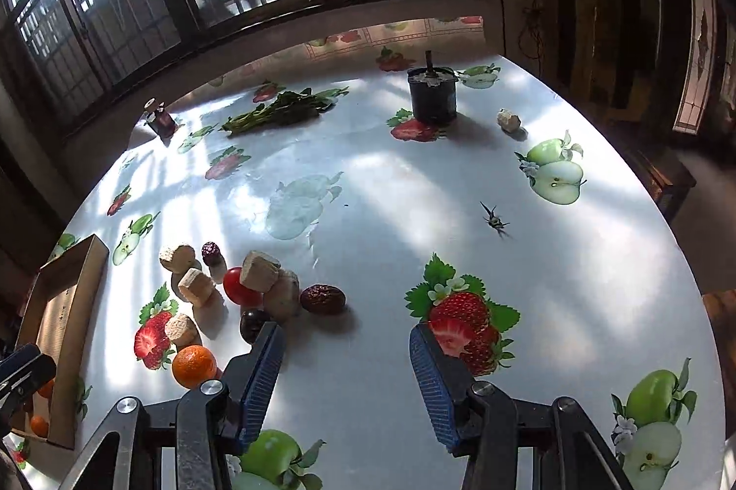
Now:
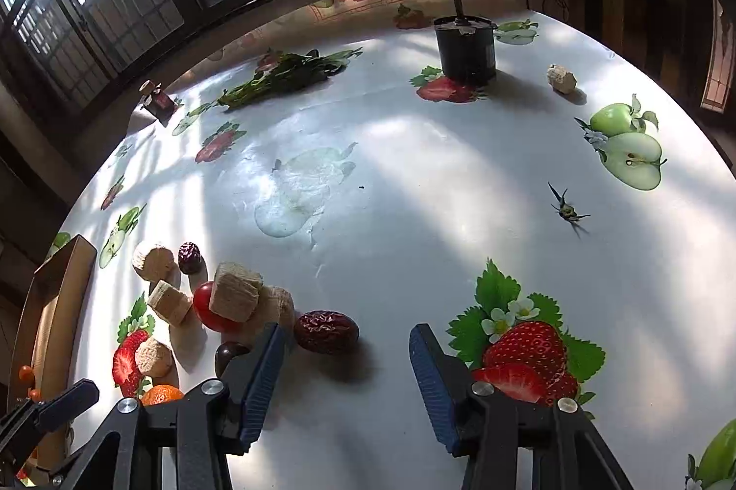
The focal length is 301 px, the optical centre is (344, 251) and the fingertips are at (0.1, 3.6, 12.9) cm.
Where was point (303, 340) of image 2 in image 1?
[307, 304]
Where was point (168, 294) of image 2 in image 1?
[199, 277]
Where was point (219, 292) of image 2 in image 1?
[252, 269]
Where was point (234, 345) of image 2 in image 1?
[256, 310]
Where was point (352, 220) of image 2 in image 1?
[340, 228]
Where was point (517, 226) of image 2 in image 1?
[458, 233]
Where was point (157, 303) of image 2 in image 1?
[190, 284]
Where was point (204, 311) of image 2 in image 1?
[232, 287]
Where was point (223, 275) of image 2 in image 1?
[255, 257]
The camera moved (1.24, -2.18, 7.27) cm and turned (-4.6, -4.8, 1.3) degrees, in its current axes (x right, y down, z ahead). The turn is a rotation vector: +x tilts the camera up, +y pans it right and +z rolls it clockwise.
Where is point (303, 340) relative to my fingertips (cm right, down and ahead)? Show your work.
Match in image 1: (307, 304)
Lens distortion: small
Corrected for the turn = (307, 304) rotated by (4.6, 4.8, -1.3) degrees = (334, 280)
Disparity in y = 280 - 340 = -60 px
Pixels from centre = 280 - 251 = 29 px
Depth = (focal length * move down - pixels from centre * move ahead) / disparity = (301 * (-2.18) - 29 * 7.27) / (-60) = (-656.18 - 210.83) / (-60) = -867.01 / (-60) = 14.5 cm
Right of the camera = (x - centre x) * depth / focal length = (303 - 344) * 14.5 / 301 = -2.0 cm
Down from the camera = (y - centre y) * depth / focal length = (340 - 251) * 14.5 / 301 = 4.3 cm
From the fingertips = (right, down, depth) - fingertips = (-2.0, 4.3, 14.5) - (0.1, 3.6, 12.9) = (-2.1, 0.7, 1.6) cm
If I closed now, would that point be between the fingertips? maybe
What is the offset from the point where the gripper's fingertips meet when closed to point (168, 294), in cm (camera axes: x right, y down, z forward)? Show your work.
Match in image 1: (199, 277)
Lens distortion: too large to triangulate
Depth: about 16.9 cm
Right of the camera: about -11.3 cm
Down from the camera: about 2.8 cm
From the fingertips = (right, down, depth) - fingertips = (-11.3, 2.8, 16.9) - (0.1, 3.6, 12.9) = (-11.4, -0.8, 4.0) cm
If I closed now, would that point be between the fingertips? no
